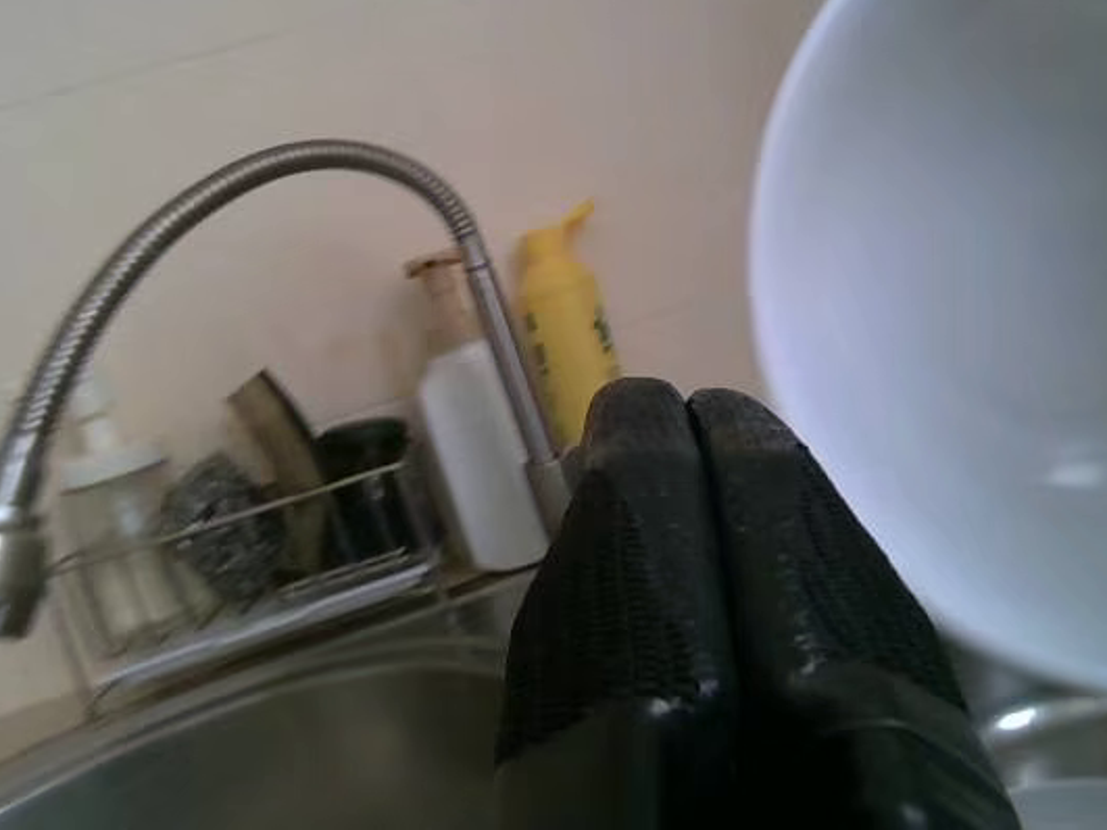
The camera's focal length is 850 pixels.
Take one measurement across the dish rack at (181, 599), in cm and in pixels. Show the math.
True span ≈ 20.3 cm
Opposite edges: (60, 640), (390, 529)
Span in pixels = √((390 − 60)² + (640 − 529)²) = 348 px
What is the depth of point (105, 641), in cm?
44.6
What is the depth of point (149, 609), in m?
0.450
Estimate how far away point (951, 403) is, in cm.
14.8
